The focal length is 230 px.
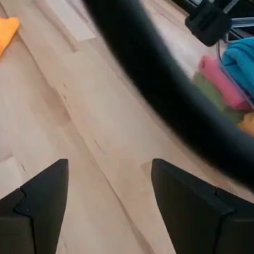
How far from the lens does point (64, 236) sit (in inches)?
9.34

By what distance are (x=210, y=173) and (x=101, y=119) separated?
0.166 meters

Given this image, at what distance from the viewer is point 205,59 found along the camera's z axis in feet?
1.222

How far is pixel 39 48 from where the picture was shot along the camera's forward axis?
40.0cm

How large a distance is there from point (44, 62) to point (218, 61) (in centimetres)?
27.6

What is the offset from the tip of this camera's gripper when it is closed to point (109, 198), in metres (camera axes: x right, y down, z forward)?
(-0.016, 0.066, 0.163)

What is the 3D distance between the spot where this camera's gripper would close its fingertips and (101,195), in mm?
177

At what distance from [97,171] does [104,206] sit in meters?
0.045

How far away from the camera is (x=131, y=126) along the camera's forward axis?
342 millimetres

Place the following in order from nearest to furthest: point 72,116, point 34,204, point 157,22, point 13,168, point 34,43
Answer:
point 34,204 → point 13,168 → point 72,116 → point 34,43 → point 157,22

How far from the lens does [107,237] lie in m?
0.247

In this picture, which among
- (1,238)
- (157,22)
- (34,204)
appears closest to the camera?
(1,238)

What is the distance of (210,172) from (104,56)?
26.3 cm

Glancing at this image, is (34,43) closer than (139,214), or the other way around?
(139,214)

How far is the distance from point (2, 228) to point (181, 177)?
0.064 metres

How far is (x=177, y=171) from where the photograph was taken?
3.71 inches

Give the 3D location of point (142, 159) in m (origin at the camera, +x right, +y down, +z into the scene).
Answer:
(0.019, 0.043, 0.313)

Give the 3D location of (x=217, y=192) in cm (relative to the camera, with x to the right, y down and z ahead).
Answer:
(2.9, 2.1, 7.8)

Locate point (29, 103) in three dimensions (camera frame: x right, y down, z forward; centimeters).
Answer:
(-14.7, -3.6, 32.7)

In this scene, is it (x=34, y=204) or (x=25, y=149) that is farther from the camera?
(x=25, y=149)

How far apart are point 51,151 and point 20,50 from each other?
0.711 feet

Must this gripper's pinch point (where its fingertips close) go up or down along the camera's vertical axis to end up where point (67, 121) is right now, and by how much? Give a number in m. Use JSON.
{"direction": "up", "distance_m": 0.027}

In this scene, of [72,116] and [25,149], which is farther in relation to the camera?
[72,116]

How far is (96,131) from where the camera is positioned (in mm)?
323

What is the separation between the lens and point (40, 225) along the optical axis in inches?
2.44

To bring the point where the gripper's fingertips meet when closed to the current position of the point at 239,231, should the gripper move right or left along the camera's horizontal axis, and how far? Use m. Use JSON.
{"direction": "right", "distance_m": 0.032}

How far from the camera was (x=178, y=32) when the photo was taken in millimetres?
512
